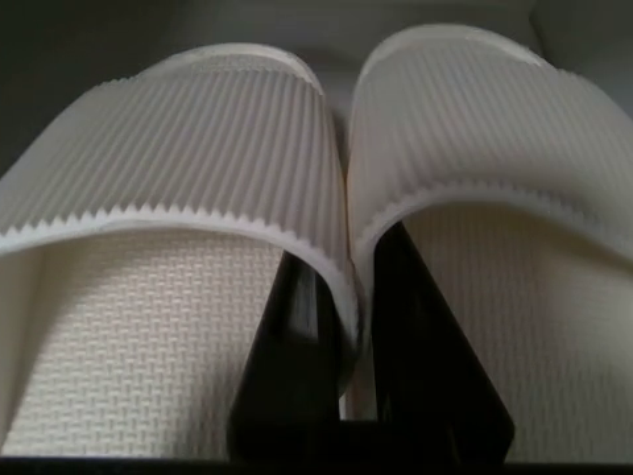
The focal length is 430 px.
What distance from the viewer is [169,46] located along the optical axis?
24.6cm

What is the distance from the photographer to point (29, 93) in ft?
0.754

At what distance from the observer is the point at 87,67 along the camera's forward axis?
239mm

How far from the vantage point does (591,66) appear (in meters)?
0.191

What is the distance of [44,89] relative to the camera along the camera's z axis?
23.1 centimetres

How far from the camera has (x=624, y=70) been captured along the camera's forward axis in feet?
0.563

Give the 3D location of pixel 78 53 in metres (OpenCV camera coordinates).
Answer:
(-0.137, -0.106, 0.244)

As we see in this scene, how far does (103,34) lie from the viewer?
0.251 meters

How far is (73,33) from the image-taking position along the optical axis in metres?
0.252

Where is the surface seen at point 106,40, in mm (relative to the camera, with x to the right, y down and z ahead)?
(-124, -115, 249)

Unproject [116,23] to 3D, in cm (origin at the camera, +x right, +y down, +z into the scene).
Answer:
(-12.1, -12.9, 25.6)

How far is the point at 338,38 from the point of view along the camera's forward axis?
0.794 feet
